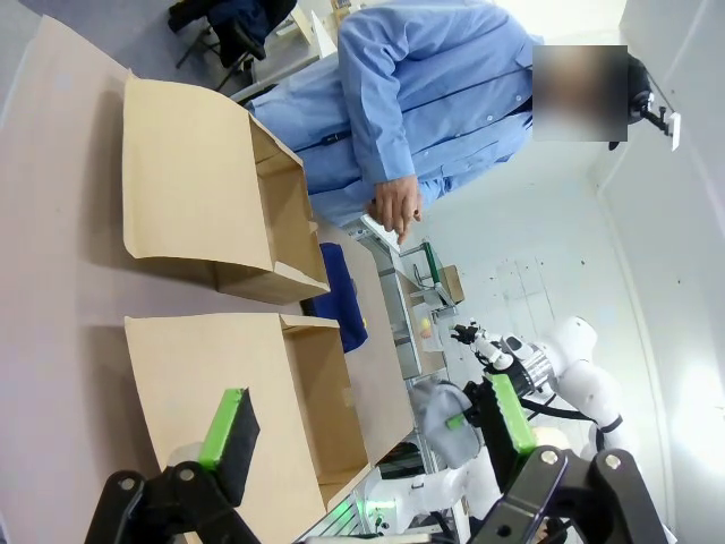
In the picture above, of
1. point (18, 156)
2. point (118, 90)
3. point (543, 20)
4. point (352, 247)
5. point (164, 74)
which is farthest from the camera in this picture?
point (543, 20)

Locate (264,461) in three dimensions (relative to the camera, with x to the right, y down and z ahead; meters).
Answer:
(-0.093, 0.176, 0.359)

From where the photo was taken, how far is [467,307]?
355.0 cm

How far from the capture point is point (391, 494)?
1013mm

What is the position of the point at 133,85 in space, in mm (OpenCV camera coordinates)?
(-249, -209, 364)

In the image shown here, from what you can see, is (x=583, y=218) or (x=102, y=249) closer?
(x=102, y=249)

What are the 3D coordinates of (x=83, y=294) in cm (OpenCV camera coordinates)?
(-24.0, 1.4, 29.7)

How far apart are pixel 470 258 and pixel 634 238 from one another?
1553mm

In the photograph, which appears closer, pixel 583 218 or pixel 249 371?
pixel 249 371

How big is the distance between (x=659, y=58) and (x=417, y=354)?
8.843 ft

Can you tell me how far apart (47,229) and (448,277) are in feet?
8.056

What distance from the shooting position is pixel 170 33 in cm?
181.0

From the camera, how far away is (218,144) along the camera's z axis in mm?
437

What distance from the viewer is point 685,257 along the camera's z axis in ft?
7.954

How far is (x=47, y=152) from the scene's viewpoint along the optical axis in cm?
27.9

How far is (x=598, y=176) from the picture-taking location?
11.246 ft

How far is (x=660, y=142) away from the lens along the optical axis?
242.6 cm

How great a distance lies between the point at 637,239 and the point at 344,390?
349.8 cm

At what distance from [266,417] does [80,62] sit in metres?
0.432

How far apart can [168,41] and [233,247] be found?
2.066 metres

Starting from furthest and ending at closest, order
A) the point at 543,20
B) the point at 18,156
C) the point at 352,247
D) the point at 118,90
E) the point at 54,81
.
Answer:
the point at 543,20 > the point at 352,247 > the point at 118,90 > the point at 54,81 > the point at 18,156

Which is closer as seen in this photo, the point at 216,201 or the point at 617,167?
the point at 216,201

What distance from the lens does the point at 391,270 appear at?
219.5cm
